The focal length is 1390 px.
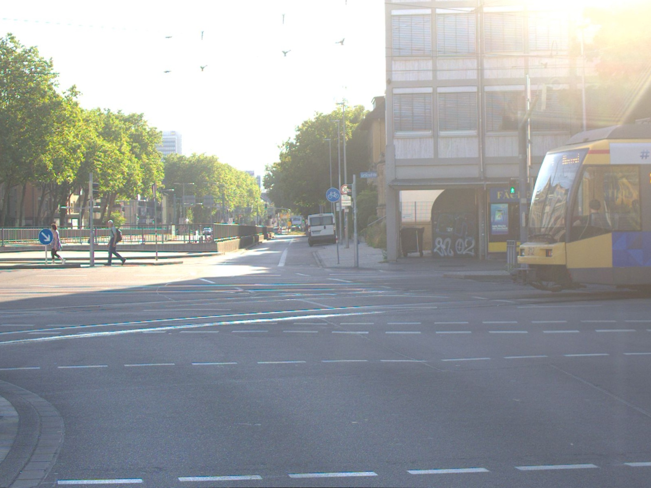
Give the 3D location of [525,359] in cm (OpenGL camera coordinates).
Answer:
(221, -127, -1550)

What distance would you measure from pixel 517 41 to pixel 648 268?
30.0 meters

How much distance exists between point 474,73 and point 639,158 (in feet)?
96.3

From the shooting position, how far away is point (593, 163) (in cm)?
2608

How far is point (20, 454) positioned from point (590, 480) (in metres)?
3.68

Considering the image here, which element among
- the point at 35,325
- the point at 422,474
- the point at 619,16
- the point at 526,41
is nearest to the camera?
the point at 422,474

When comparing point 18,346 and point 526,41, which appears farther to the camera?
point 526,41

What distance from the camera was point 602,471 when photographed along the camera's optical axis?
8628mm

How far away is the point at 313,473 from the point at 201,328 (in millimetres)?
11507

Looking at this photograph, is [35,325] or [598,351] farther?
[35,325]

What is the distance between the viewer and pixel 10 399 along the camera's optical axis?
1189cm

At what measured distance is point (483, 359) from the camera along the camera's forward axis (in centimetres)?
1565

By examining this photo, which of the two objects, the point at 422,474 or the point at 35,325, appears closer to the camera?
the point at 422,474

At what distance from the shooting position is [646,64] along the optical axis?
161 feet

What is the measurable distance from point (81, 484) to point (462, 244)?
167 ft

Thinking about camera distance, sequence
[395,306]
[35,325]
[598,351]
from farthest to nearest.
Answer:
1. [395,306]
2. [35,325]
3. [598,351]

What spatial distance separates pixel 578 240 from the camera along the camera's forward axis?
25920 mm

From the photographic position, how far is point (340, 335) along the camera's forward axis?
18612mm

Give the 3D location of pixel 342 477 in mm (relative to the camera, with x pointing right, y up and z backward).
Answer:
(104, -1395, -8392)

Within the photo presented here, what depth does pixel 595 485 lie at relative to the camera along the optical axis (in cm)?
823

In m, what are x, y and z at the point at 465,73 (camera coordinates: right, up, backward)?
(5.51, 6.69, -55.10)

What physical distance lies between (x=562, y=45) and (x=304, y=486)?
48443 millimetres

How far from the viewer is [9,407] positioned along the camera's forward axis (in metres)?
11.4
